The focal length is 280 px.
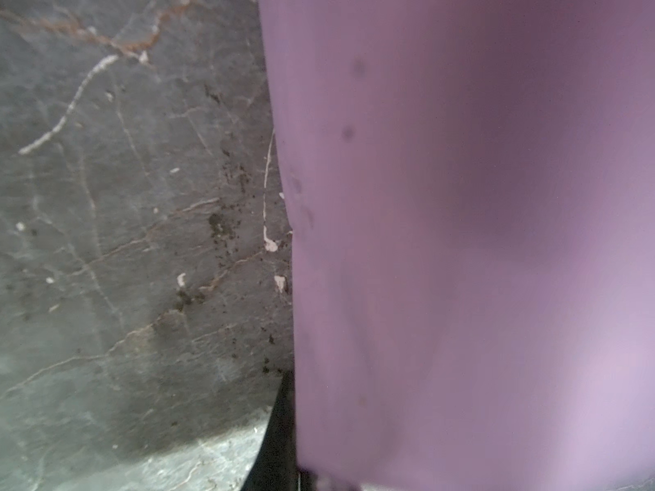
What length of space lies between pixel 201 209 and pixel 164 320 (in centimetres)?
3.4

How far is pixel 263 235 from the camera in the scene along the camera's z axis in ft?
0.279

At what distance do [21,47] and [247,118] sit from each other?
0.176ft

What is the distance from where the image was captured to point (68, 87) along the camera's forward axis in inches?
2.38

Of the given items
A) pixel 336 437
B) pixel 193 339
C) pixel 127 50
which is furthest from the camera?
pixel 336 437

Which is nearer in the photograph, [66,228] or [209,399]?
[66,228]

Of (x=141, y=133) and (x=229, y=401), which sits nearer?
(x=141, y=133)

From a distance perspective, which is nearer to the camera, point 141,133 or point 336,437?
point 141,133

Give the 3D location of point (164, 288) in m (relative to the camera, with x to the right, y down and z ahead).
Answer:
(-0.049, 0.012, 0.079)

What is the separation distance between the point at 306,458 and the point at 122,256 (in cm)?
6.9

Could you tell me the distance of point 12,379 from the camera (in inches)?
2.78

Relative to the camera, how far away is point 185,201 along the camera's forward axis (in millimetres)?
75

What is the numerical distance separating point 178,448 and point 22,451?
0.043 m

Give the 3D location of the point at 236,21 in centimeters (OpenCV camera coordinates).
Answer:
(-2.5, -5.7, 7.0)

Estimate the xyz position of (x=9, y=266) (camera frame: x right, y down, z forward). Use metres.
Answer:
(-0.084, 0.005, 0.065)

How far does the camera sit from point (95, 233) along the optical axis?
0.070 metres

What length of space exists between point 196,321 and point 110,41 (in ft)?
0.245

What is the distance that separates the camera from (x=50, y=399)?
0.246 feet

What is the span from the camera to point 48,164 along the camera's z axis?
6.3cm

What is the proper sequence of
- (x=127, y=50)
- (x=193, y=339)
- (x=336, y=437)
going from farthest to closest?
1. (x=336, y=437)
2. (x=193, y=339)
3. (x=127, y=50)

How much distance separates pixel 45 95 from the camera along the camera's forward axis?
59 millimetres

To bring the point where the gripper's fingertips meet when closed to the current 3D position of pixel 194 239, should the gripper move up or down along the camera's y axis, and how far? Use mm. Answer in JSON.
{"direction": "up", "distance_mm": 49}

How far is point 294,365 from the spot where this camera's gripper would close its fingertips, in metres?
0.008

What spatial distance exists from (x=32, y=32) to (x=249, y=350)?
0.098 meters

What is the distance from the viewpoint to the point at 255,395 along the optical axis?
96 millimetres

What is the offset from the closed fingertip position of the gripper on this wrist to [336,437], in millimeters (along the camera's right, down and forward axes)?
(13, 20, 10)
